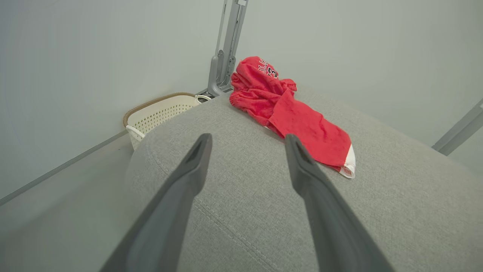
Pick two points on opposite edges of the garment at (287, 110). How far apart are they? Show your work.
Actual size ≈ 25.8 cm
Edges: (233, 73), (354, 155)
Size in the image = √((354 − 233)² + (155 − 73)²) = 146 px
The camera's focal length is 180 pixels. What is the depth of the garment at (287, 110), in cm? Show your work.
Distance = focal length × actual size / size in the image = 180 × 25.8 / 146 = 31.8 cm
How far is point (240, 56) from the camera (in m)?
0.965
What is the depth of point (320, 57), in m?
0.778
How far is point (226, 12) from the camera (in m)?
0.791
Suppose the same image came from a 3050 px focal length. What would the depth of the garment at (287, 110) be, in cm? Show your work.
Distance = focal length × actual size / size in the image = 3050 × 25.8 / 146 = 539.0 cm
